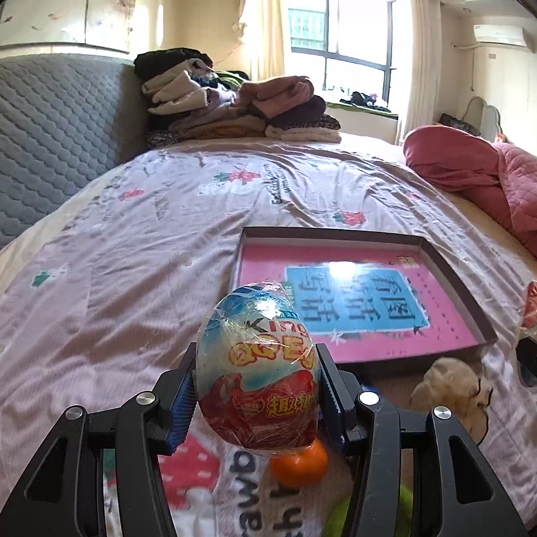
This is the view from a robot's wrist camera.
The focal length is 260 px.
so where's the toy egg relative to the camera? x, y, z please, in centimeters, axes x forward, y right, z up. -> (8.0, -0.1, -2.5)
